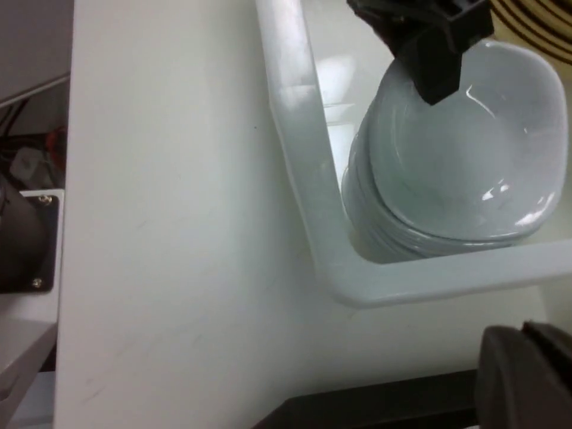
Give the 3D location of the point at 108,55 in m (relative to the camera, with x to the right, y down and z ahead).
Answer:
(-0.159, -0.143, 0.504)

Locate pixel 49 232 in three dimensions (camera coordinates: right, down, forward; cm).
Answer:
(-18.5, 1.4, 44.1)

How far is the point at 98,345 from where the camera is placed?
16.06 inches

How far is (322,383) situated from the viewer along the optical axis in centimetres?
39.2

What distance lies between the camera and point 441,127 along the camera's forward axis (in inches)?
13.70

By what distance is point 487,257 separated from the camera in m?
0.274

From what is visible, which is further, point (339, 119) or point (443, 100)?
point (339, 119)

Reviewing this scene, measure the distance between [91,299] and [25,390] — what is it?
0.095 meters

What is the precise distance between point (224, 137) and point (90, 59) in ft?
0.476

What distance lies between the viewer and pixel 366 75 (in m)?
0.489

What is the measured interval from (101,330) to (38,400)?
7.4 cm

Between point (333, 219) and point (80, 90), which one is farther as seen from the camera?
point (80, 90)

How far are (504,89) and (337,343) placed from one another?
0.702ft

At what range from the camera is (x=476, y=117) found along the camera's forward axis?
35.0 cm

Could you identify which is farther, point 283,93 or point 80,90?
point 80,90

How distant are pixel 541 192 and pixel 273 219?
0.206 metres

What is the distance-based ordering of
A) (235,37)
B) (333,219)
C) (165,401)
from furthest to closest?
(235,37) → (165,401) → (333,219)

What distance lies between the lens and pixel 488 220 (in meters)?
0.321

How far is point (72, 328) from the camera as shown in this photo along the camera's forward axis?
414mm

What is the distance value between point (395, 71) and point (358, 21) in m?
0.203

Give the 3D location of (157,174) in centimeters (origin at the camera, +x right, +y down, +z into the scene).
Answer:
(-10.6, -3.3, 45.8)

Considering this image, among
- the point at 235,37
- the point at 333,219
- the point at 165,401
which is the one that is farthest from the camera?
the point at 235,37

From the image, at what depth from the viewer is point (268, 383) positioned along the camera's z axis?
39.3cm
